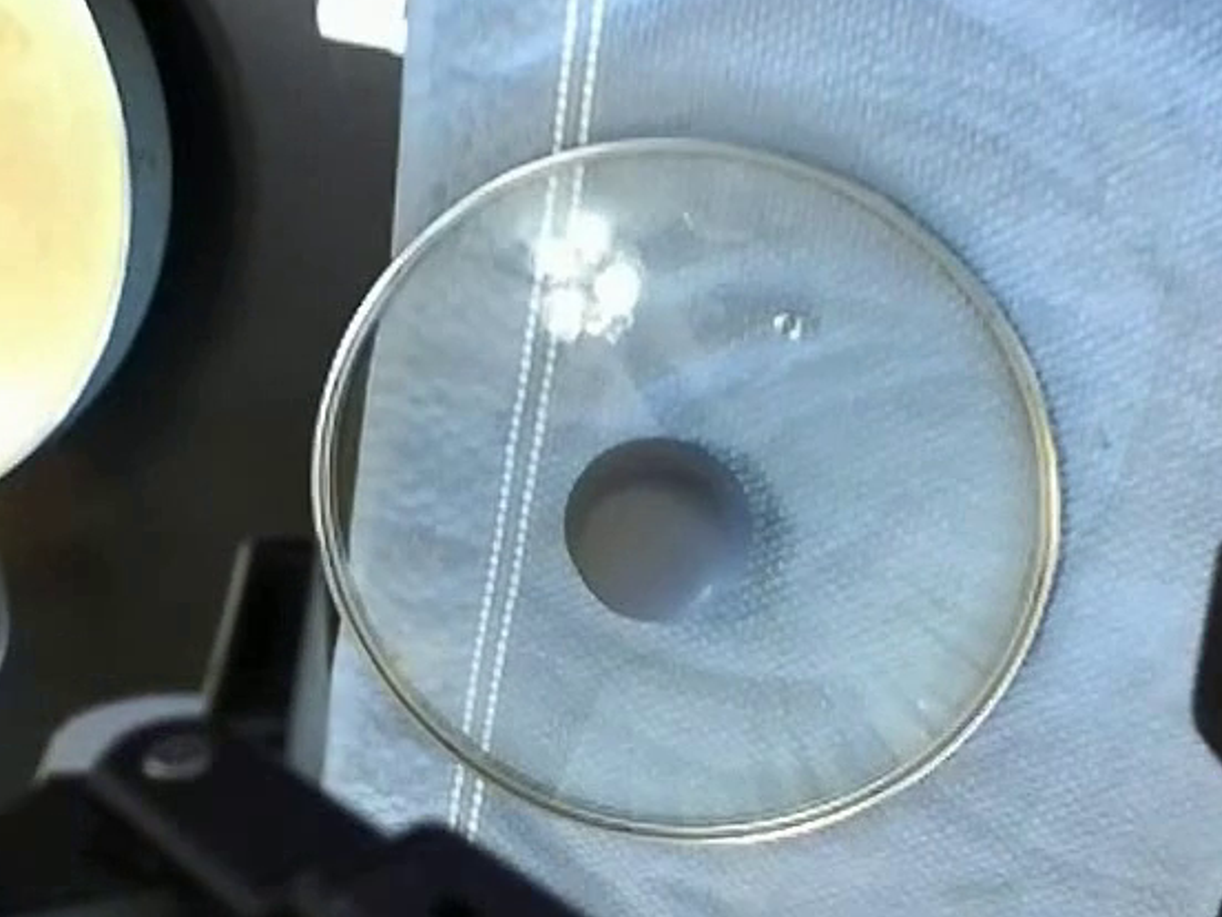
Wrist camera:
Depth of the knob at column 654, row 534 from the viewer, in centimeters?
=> It's roughly 53.3 centimeters from the lens.
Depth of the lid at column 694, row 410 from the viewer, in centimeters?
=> It's roughly 57.4 centimeters from the lens.
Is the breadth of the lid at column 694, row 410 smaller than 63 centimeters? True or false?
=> true
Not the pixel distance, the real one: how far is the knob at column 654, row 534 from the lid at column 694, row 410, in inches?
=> Somewhere around 2.4 inches.
